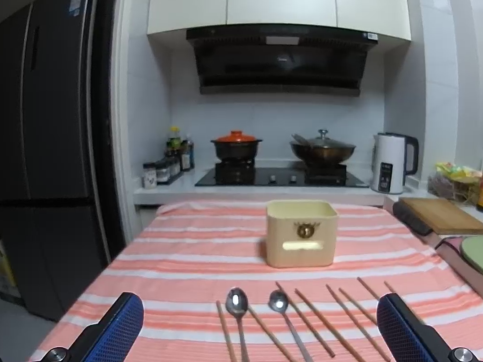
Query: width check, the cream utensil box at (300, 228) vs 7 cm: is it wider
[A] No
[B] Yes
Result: [B]
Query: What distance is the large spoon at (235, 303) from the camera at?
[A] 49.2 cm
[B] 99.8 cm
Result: [A]
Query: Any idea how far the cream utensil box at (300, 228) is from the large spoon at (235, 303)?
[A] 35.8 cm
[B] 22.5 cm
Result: [B]
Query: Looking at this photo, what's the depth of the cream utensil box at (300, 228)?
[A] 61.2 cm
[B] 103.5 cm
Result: [A]
